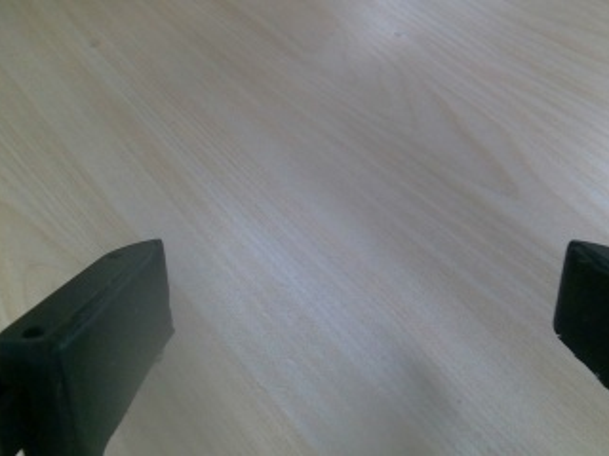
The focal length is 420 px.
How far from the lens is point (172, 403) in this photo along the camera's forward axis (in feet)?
0.45

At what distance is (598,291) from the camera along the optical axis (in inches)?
3.03

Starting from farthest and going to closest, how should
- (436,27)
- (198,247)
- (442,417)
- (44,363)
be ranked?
(436,27)
(198,247)
(442,417)
(44,363)

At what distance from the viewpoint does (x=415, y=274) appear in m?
0.16

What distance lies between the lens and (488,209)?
17.3cm

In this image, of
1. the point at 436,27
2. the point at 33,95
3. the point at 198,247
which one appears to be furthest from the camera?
the point at 436,27

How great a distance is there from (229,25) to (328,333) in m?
0.18

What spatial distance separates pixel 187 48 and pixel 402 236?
0.491 ft

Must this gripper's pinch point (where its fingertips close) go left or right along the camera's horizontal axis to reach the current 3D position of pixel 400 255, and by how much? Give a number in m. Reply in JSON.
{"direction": "right", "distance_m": 0.024}

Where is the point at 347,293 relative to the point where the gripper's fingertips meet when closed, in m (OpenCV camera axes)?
(0.002, 0.018, 0.044)

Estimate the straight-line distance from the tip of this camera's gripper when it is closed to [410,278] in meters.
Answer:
0.06

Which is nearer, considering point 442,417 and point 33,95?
point 442,417

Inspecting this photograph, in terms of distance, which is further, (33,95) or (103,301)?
(33,95)

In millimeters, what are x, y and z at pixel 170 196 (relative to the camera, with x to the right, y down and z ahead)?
(-56, -13, 175)

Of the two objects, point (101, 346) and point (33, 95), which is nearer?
point (101, 346)

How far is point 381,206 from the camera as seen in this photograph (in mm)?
173

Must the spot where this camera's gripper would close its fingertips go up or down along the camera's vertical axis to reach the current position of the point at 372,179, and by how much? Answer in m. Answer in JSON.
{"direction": "up", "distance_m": 0.028}

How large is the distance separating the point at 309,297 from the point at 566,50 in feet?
0.66

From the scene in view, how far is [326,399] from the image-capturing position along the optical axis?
138 millimetres

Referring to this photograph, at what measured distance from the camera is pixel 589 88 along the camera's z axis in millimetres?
208

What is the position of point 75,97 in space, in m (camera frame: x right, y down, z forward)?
(-0.109, -0.062, 0.201)

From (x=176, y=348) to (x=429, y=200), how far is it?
4.55 inches

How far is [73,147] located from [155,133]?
3.5 cm

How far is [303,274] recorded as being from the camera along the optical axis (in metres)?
0.16

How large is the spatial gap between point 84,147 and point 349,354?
145 mm

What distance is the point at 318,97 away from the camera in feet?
0.66

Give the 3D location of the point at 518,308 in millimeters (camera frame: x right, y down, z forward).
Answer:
(81, 31, 152)
